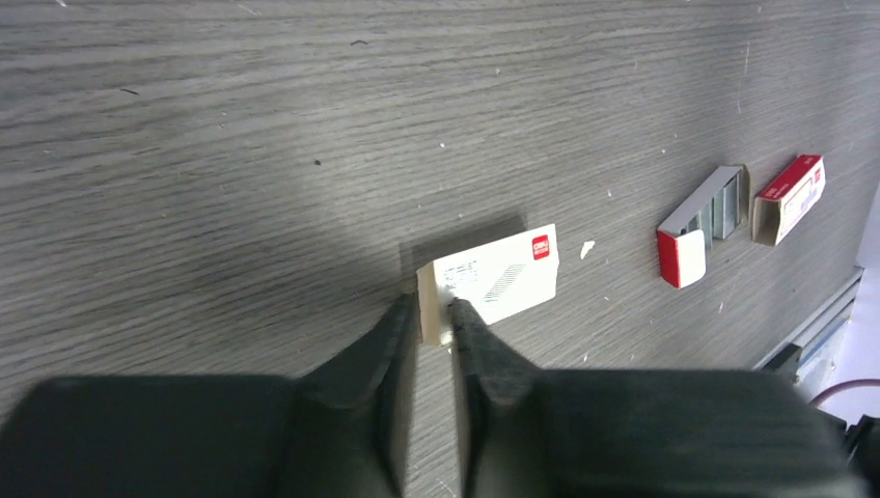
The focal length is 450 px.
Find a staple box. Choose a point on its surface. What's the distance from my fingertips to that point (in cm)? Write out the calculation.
Where the fingertips would meet: at (432, 305), depth ≈ 14.9 cm
Staple box: at (790, 196), depth ≈ 30.1 cm
Forward = object depth − fingertip depth = 30.1 − 14.9 = 15.2 cm
Right of the fingertips ≈ 24.0 cm
Down from the fingertips ≈ -5.5 cm
Distance = √(forward² + right² + down²) = √(15.2² + 24.0² + (-5.5)²) = 28.9 cm
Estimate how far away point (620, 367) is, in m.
0.26
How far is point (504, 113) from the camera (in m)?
0.16
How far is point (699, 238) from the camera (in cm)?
23.3
